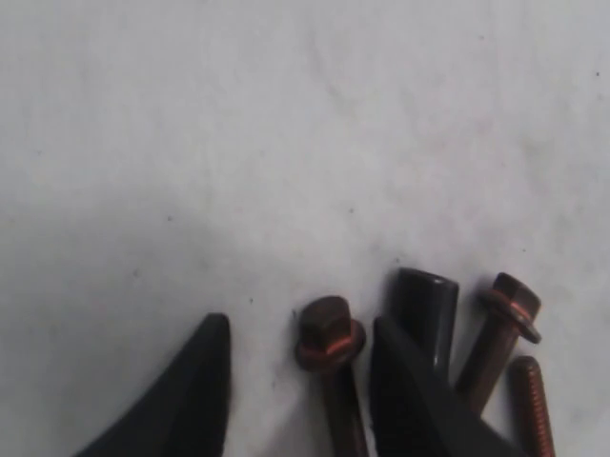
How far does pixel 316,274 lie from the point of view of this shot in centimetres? 13.2 cm
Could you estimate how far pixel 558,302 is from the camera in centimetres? 14.7 cm
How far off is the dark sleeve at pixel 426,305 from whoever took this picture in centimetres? 12.5 cm
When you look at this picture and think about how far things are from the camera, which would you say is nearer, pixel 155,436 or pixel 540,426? pixel 155,436
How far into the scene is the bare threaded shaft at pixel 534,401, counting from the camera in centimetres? 13.8 cm
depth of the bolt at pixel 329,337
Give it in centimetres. 12.0 cm
